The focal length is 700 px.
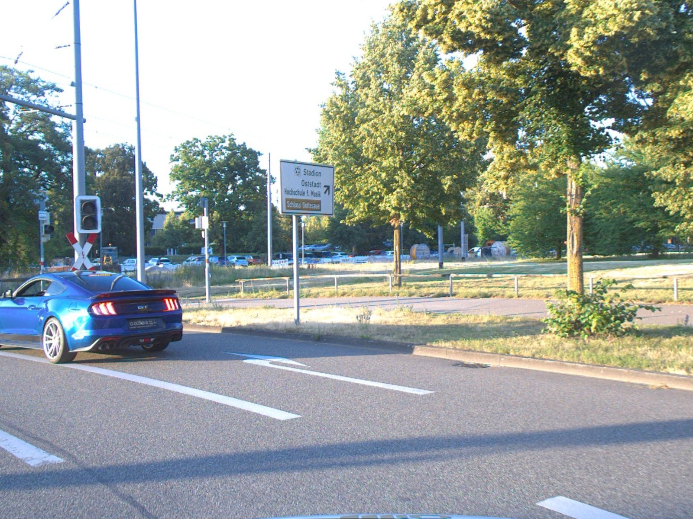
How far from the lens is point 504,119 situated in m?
13.6

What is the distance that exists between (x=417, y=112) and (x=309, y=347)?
478 cm

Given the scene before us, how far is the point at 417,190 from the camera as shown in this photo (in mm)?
24875

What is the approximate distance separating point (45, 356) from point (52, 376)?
2.35 metres

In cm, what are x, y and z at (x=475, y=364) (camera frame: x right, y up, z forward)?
(188, -145, 1014)

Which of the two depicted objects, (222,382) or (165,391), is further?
(222,382)

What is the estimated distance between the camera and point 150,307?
1043 centimetres

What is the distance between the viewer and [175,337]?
10.8 metres

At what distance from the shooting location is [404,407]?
277 inches

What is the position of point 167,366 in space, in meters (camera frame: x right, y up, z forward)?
(-2.61, -1.48, 10.23)

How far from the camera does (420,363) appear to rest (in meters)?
10.1

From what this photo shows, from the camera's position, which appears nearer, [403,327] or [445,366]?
[445,366]

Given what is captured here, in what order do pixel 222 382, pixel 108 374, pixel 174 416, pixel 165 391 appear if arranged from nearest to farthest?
1. pixel 174 416
2. pixel 165 391
3. pixel 222 382
4. pixel 108 374

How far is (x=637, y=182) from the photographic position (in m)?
48.0

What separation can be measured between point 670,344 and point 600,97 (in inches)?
168

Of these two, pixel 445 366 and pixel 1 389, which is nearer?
pixel 1 389

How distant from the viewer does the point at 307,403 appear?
7381mm

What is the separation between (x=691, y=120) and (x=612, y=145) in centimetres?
312

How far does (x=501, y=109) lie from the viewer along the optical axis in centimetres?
1326

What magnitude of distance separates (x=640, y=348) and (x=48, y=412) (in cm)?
803

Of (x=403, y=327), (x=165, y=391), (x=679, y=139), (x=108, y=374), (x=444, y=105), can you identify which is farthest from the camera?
(x=403, y=327)

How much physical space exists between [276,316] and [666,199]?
10.5 m

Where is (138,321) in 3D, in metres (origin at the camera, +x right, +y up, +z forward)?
(-3.02, -0.86, 10.22)
